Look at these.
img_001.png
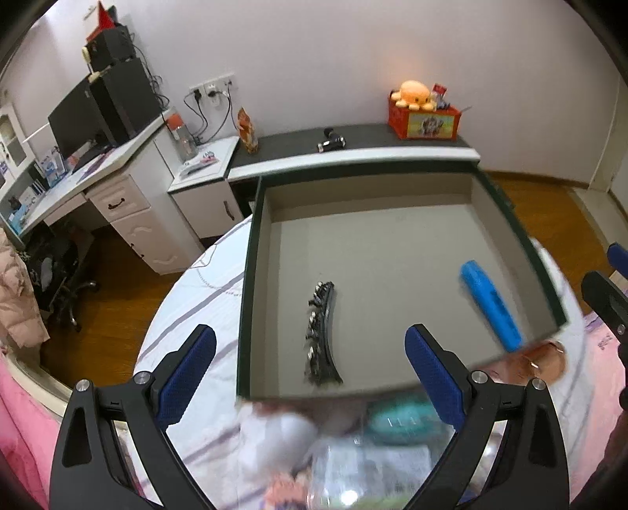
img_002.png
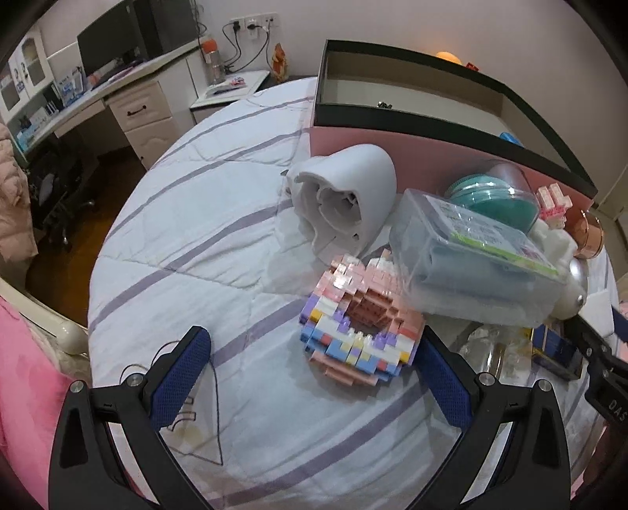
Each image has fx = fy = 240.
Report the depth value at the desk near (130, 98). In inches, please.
23.6
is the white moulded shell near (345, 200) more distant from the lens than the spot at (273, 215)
no
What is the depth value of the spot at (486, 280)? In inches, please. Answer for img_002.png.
3.0
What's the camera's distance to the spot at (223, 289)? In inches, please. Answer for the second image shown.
4.7
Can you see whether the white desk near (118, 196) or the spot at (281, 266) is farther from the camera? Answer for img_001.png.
white desk near (118, 196)
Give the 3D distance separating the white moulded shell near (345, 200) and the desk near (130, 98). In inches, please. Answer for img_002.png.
41.7
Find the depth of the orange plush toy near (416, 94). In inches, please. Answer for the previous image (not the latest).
31.5
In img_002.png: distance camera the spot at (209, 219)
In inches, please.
5.6
